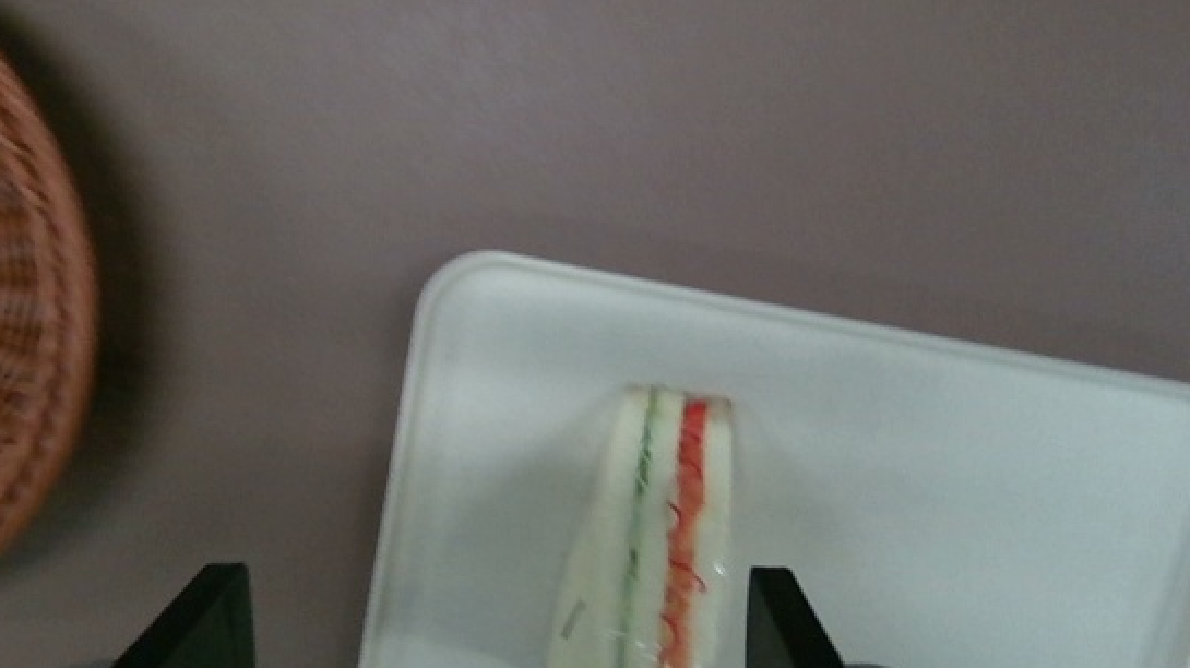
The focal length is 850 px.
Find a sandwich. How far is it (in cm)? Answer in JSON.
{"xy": [656, 575], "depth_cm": 32.5}
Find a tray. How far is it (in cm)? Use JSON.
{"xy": [998, 490], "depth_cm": 38.3}
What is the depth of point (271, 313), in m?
0.38
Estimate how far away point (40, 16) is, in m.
0.36
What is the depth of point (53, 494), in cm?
39.1
